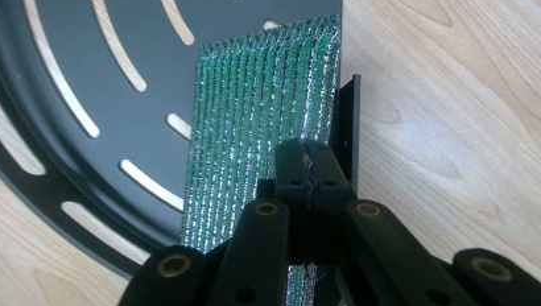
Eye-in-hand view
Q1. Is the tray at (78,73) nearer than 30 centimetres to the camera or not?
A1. yes

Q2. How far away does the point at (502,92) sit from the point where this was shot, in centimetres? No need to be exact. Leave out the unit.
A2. 17

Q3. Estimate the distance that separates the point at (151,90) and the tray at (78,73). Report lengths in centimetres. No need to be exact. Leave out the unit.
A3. 5

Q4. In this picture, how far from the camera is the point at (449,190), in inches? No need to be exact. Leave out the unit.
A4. 7

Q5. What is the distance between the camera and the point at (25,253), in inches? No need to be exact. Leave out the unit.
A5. 7

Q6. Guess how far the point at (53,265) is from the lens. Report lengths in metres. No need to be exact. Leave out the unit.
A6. 0.18

